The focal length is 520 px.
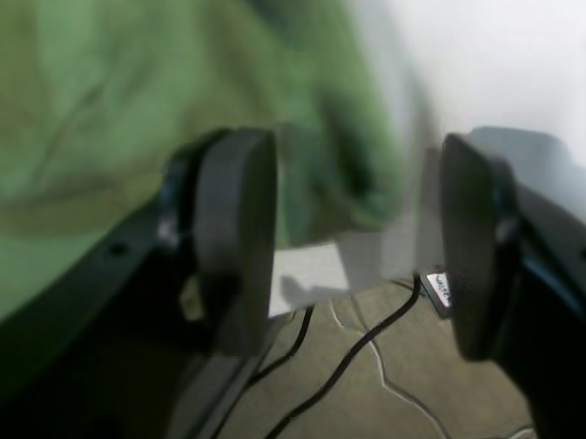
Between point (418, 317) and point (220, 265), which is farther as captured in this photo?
point (418, 317)

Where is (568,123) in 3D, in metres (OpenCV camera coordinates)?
(0.064, -0.022, 0.115)

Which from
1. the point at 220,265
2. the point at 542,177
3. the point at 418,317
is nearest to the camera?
the point at 220,265

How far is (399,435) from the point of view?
110.2 centimetres

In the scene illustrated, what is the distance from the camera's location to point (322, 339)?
104.8cm

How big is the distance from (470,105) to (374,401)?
105.0 cm

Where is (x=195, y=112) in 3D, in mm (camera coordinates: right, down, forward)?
(-24, -27, 136)

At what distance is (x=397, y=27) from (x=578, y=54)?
0.041 metres

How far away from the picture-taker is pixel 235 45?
124 millimetres

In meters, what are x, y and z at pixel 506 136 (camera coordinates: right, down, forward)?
(0.052, -0.020, 0.122)

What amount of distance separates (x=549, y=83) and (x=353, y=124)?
0.150ft

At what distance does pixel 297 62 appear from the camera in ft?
0.392

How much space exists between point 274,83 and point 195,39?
22 mm

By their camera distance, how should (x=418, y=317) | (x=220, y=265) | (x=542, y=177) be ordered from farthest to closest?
(x=418, y=317), (x=542, y=177), (x=220, y=265)

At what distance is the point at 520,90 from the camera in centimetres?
11.6

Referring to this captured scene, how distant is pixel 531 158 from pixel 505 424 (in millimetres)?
1025

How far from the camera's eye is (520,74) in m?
0.114

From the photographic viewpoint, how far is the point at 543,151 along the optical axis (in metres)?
0.120

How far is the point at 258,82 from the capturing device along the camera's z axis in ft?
0.412

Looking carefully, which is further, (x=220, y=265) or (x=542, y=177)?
(x=542, y=177)

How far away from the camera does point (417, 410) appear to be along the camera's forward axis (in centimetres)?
104.9
